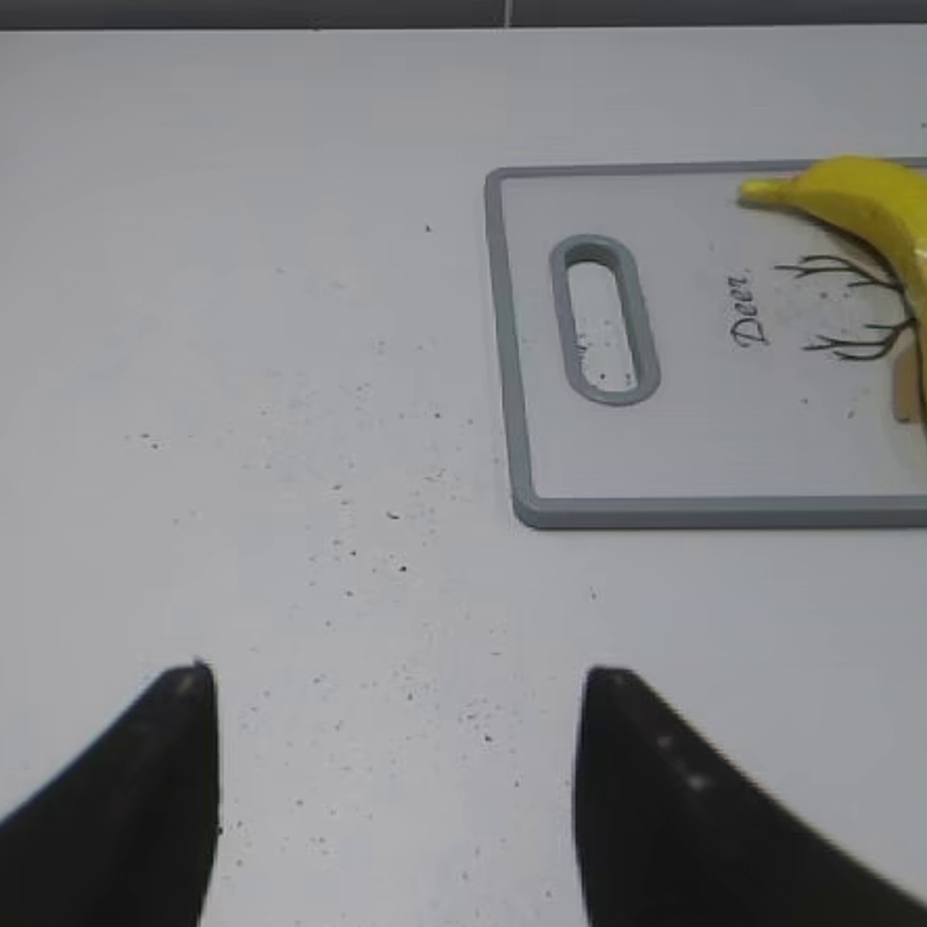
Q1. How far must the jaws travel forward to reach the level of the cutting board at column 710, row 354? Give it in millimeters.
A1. Approx. 338 mm.

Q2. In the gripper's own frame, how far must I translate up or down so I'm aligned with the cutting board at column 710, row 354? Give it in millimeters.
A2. Down 37 mm.

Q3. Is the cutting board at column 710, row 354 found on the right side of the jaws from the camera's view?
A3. Yes.

